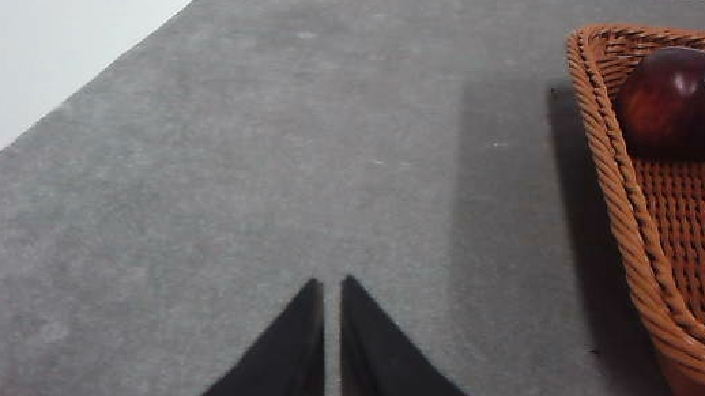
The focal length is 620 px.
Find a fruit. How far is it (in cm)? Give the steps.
Location: (678, 98)
Endpoints: (677, 48), (677, 157)
Size in pixels = 157 - 48 = 109 px
Actual size ~ 6.2 cm
Depth = focal length * actual size / size in pixels = 620 * 6.2 / 109 = 35.3 cm
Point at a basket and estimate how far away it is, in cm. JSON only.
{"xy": [683, 218], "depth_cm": 32.0}
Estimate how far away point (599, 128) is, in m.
0.300
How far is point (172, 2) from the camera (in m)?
0.778
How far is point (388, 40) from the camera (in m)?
0.558
